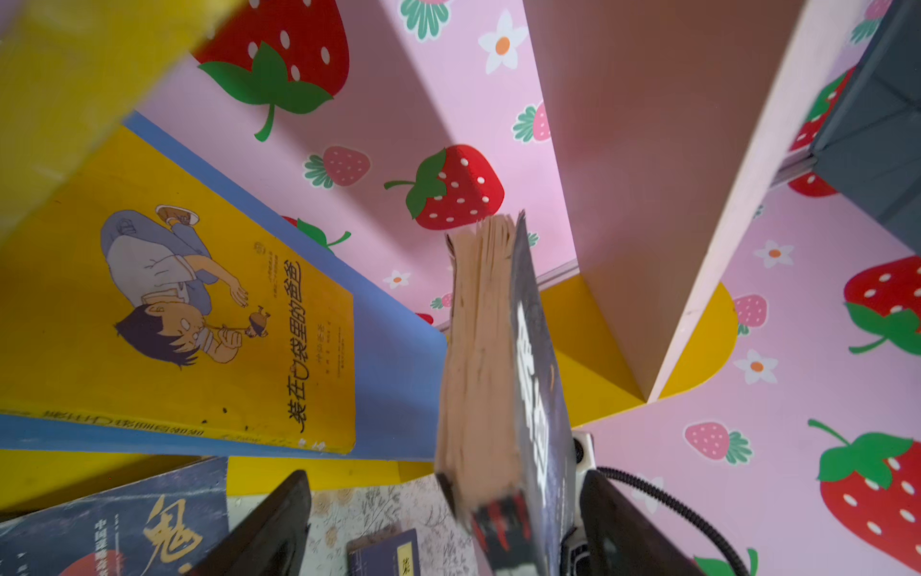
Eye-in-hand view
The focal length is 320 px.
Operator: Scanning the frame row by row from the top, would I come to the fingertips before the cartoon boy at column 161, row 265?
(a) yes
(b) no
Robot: (b)
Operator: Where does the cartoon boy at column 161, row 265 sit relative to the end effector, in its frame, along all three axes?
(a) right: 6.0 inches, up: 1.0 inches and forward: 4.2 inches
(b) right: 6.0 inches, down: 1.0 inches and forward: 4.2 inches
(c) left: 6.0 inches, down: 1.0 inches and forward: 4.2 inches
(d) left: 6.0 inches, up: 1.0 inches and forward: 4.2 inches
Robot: (d)
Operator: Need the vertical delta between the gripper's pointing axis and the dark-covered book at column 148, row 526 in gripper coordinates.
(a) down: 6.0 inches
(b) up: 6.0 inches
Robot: (a)
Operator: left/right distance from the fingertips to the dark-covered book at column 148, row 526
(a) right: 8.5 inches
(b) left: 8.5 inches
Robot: (b)
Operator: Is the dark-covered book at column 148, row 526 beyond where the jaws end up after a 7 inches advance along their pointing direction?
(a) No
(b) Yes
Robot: (a)
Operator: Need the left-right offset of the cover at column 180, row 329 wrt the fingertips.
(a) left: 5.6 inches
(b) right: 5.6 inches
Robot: (a)
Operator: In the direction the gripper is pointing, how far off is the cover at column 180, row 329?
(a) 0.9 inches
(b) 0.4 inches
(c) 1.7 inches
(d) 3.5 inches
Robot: (d)
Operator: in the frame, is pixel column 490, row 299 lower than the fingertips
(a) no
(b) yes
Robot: (a)
